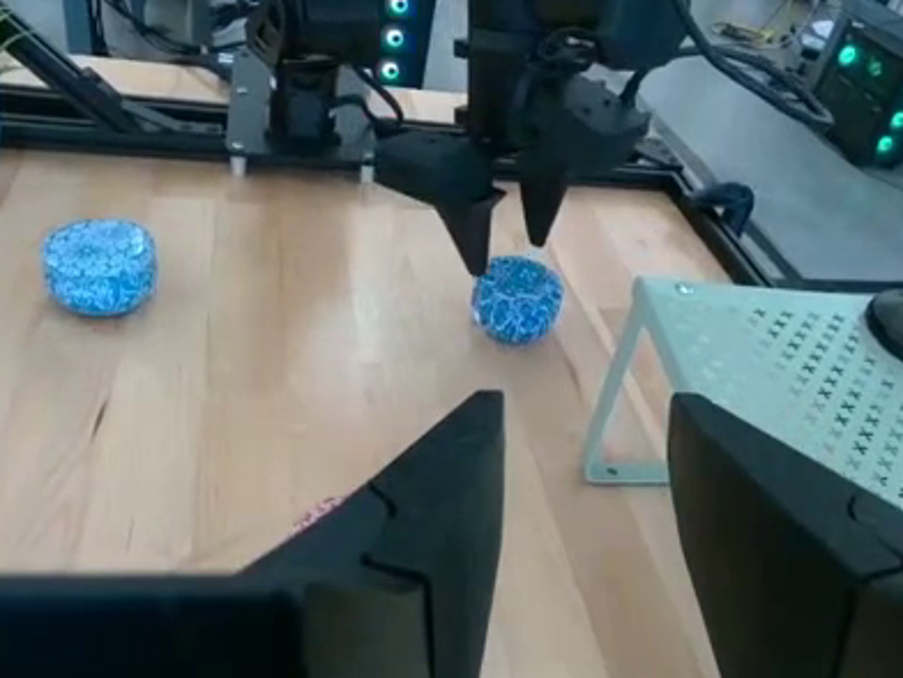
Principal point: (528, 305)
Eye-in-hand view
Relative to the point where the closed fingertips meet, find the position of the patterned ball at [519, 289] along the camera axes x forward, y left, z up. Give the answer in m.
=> [0.399, 0.014, 0.023]
